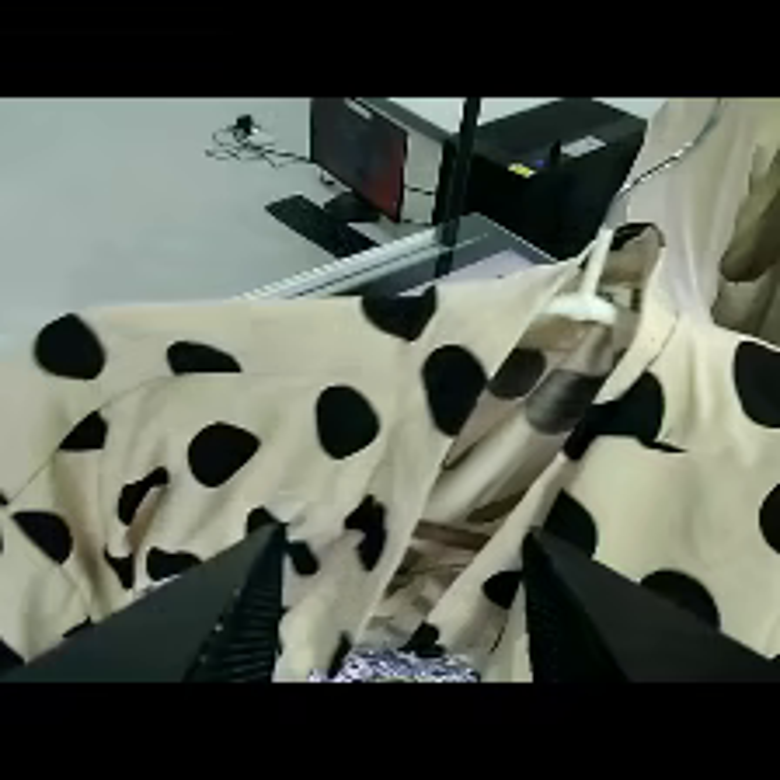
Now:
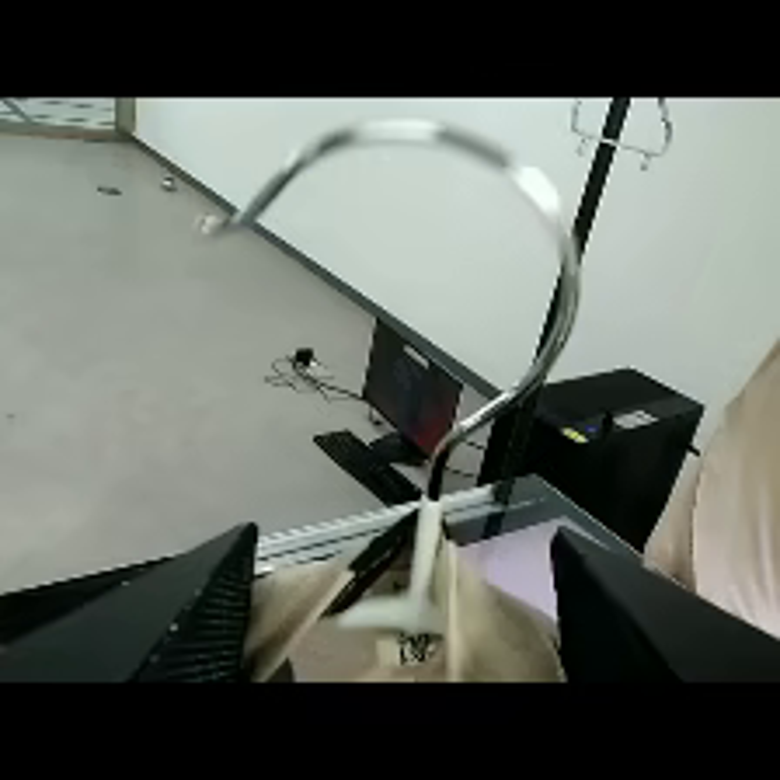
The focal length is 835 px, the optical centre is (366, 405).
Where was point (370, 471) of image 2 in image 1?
[328, 233]
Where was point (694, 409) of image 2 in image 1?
[642, 127]
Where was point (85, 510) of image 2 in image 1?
[50, 308]
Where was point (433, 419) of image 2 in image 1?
[384, 172]
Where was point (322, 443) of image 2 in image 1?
[275, 212]
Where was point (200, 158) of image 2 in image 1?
out of view
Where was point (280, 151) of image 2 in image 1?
out of view
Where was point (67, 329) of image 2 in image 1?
out of view
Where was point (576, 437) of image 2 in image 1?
[524, 172]
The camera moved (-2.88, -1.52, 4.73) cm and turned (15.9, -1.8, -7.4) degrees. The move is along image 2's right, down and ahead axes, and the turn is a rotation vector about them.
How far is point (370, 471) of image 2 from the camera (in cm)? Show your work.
In image 1: (328, 233)
Lens distortion: small
Without the rotation = (328, 233) rotated by (-15.9, 1.8, 7.4) degrees = (362, 465)
Disparity in x = 362 - 370 = -8 px, too small to triangulate
Depth ≈ 251.9 cm
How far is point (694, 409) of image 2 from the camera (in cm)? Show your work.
In image 1: (642, 127)
Lens distortion: small
Without the rotation = (642, 127) rotated by (-15.9, 1.8, 7.4) degrees = (676, 404)
Disparity in x = 676 - 694 = -18 px
Pixels from centre = 676 - 366 = 310 px
Depth = (focal length · move right - pixels from centre · move ahead) / disparity = (835 · (-2.88) - 310 · 4.73) / (-18) = (-2404.8 - 1466.3) / (-18) = -3871.1 / (-18) = 215.1 cm
